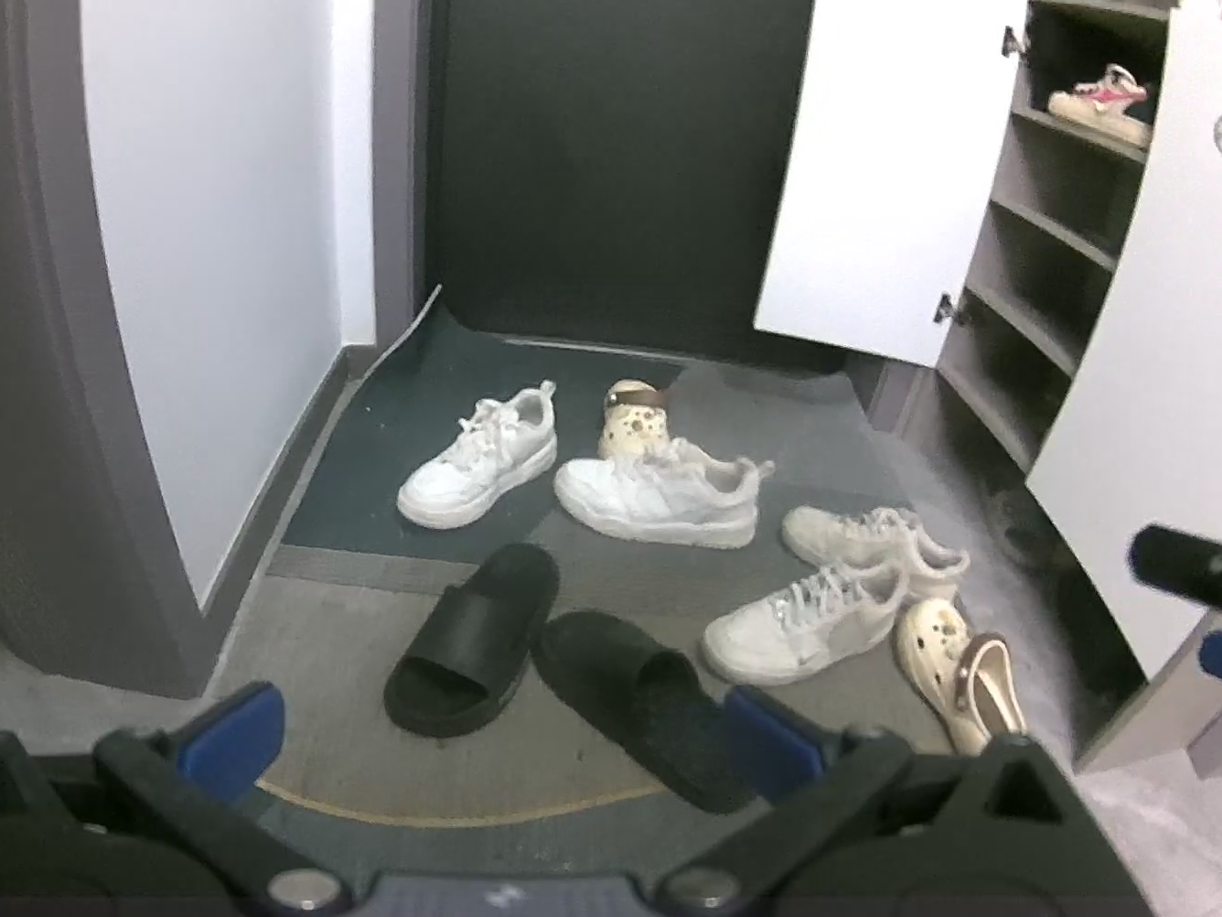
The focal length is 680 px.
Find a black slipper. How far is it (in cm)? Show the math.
Position in the image: (461, 668)
Edges: (431, 612), (522, 671)
Size in pixels = √((522 - 431)² + (671 - 612)²) = 108 px
Physical size ≈ 11.5 cm
Distance = focal length · physical size / size in pixels = 680 · 11.5 / 108 = 72.4 cm
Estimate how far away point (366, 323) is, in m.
1.161
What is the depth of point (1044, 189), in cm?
83.6
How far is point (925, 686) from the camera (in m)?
0.724
